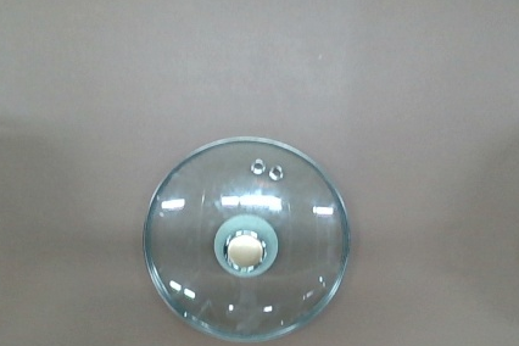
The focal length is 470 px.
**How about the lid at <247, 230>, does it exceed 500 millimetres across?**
no

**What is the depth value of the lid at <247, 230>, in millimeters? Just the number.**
514

